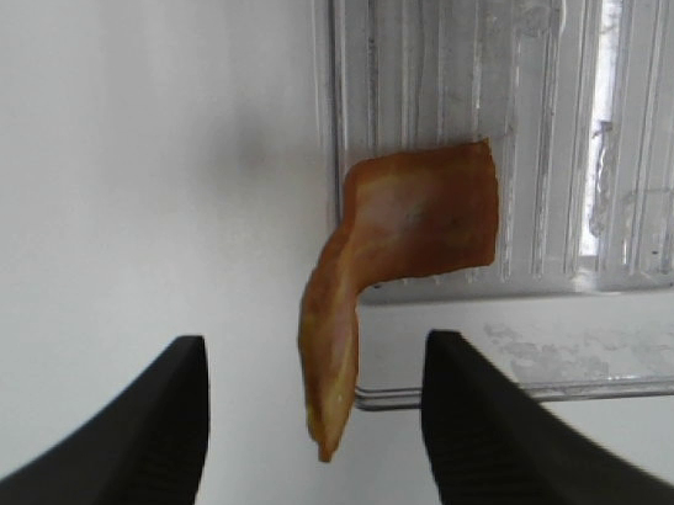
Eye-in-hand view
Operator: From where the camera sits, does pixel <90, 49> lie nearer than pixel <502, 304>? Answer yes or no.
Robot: yes
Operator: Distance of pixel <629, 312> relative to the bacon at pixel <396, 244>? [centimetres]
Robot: Straight line: 9 cm.
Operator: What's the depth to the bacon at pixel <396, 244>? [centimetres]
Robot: I'd say 20 cm.
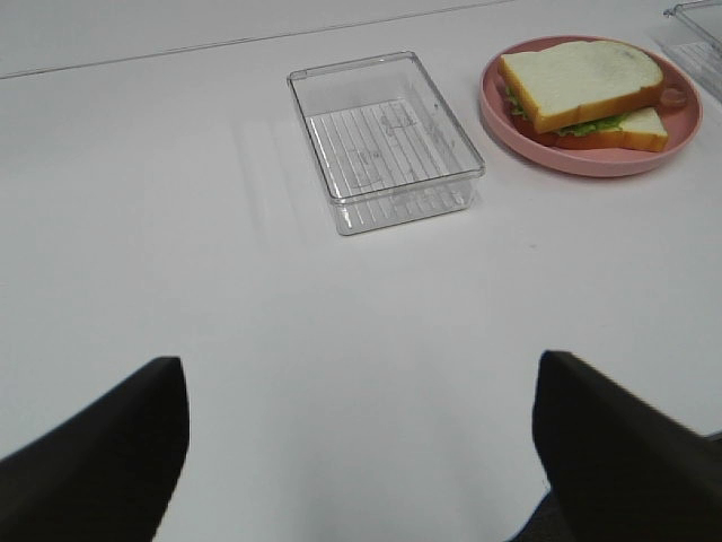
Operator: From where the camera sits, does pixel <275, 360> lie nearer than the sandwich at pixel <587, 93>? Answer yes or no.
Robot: yes
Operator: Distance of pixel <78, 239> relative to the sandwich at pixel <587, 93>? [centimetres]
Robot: Straight line: 47 cm.
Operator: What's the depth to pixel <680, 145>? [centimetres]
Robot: I'd say 49 cm.
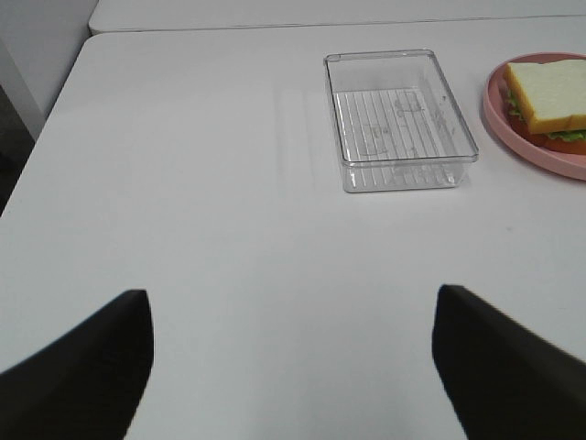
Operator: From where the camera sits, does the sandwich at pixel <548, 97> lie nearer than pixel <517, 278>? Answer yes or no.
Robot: no
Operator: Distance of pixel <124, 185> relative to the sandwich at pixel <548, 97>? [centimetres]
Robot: Straight line: 46 cm.
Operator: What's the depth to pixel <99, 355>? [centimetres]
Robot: I'd say 9 cm.
